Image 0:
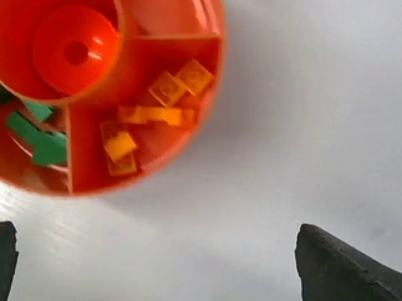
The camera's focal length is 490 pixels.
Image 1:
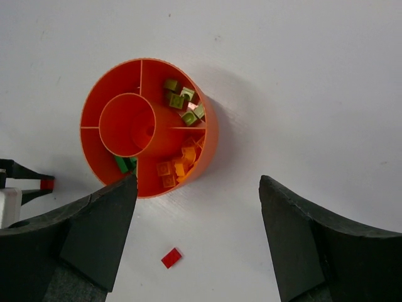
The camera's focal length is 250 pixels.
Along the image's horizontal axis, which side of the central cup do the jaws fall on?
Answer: right
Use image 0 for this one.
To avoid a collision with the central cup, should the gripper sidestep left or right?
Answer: right
